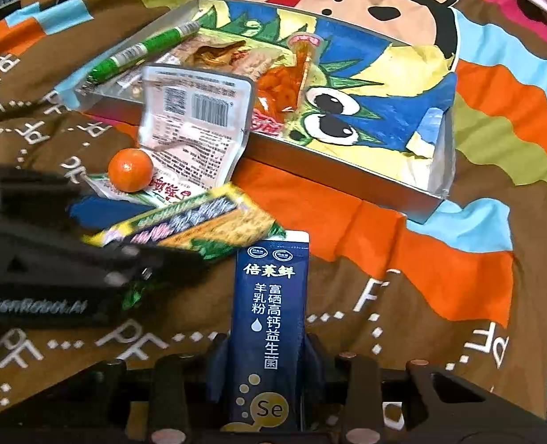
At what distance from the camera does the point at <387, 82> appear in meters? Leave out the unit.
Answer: 0.34
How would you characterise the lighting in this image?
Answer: Bright enough to see colours clearly.
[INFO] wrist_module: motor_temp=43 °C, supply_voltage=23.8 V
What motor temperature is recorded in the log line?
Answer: The recorded motor temperature is 43 °C.
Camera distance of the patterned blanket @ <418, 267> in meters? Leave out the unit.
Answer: 0.19
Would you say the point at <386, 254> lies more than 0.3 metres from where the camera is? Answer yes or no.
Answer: No
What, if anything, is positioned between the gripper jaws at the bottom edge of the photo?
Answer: A narrow dark blue sachet with white Chinese text is between the jaws.
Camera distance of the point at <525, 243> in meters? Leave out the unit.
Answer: 0.20
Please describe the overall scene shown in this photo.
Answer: A brown, orange and light blue patterned cloth covers the surface, with a shallow open box containing several packaged items near the top. Several packets and a small orange ball lie in front of the box, including a narrow dark blue sachet with white Chinese text. Black robotic parts are visible at the left and along the bottom edge.
